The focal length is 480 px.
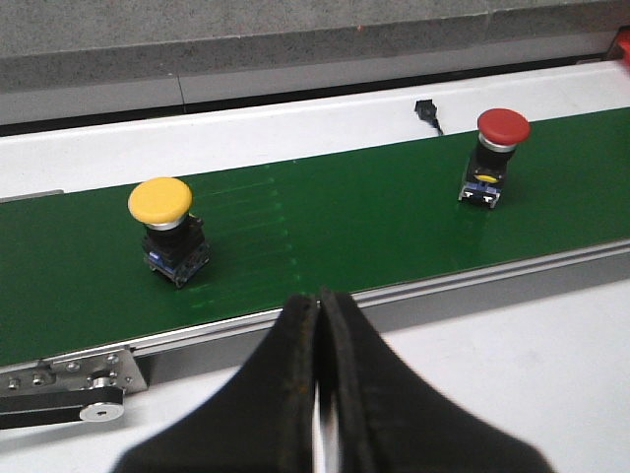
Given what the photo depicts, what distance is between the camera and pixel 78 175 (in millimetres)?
518

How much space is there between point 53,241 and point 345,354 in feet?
1.160

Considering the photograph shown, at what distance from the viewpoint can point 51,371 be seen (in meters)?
0.316

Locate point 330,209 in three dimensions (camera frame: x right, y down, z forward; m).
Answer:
(0.012, -0.004, 0.402)

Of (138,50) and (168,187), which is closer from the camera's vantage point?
(168,187)

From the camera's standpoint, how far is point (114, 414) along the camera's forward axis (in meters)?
0.333

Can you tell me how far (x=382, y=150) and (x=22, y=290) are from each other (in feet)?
1.018

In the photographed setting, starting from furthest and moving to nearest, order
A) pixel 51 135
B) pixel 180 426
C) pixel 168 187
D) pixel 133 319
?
1. pixel 51 135
2. pixel 133 319
3. pixel 168 187
4. pixel 180 426

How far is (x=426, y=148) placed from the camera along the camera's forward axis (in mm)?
451

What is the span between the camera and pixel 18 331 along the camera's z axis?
12.79 inches

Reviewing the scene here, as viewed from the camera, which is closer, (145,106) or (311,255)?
(311,255)

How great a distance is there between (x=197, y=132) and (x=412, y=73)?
0.288 metres

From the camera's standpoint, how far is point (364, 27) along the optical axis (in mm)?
551

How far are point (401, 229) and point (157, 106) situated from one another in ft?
1.170

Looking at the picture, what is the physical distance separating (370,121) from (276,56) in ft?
0.447

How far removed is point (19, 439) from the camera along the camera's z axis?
1.139ft

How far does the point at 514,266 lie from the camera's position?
1.226 ft

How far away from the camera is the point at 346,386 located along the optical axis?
0.077 m

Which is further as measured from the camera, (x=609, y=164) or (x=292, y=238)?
(x=609, y=164)

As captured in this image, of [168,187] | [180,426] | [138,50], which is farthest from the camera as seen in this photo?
[138,50]

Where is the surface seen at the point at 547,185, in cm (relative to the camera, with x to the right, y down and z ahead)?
(20.1, -2.5, 42.1)

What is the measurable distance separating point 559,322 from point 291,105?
38.3 centimetres

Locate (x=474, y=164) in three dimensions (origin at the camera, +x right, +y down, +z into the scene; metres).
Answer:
(0.125, -0.040, 0.382)
